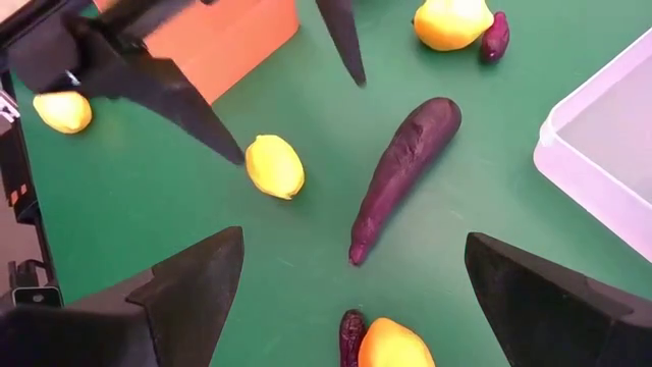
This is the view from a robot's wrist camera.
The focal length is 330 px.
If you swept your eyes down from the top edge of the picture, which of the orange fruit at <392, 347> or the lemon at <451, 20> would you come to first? the lemon
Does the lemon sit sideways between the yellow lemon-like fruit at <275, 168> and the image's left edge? no
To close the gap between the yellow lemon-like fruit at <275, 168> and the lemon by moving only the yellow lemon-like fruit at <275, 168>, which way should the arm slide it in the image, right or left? right
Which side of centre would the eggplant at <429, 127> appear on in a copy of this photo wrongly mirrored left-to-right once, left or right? left
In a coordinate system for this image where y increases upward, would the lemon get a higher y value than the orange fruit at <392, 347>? yes
